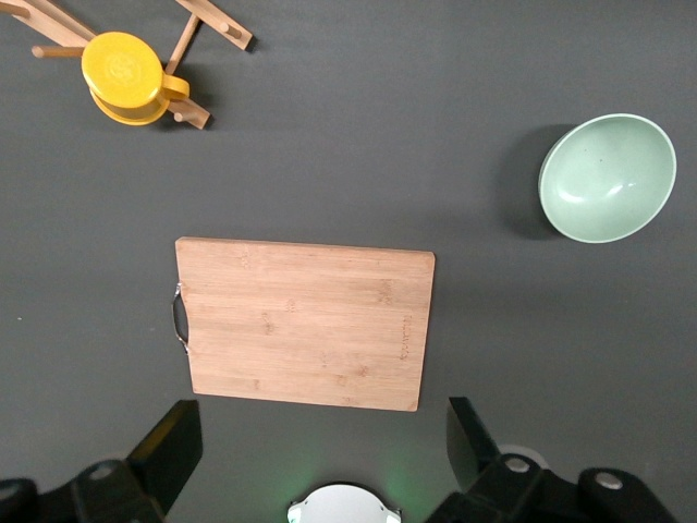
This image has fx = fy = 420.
What's the depth of the spot at (3,198) in this frame? I need it in inches.
Answer:
In this image, the depth of the spot at (3,198) is roughly 21.6 inches.
How far is the spot at (3,198) located from the spot at (520,485)? I need it in inches.
Answer:
The straight-line distance between the spot at (3,198) and the spot at (520,485) is 26.9 inches.
between the spot at (288,433) and the spot at (492,260) which is further from camera
Answer:
Of the spot at (288,433) and the spot at (492,260), the more distant from the viewpoint is the spot at (288,433).
When you look at this picture and think about how far things are from the camera, which would you say is nearer, the spot at (169,392) or the spot at (520,485)?
Answer:
Looking at the spot at (169,392) and the spot at (520,485), the camera sits closer to the spot at (520,485).
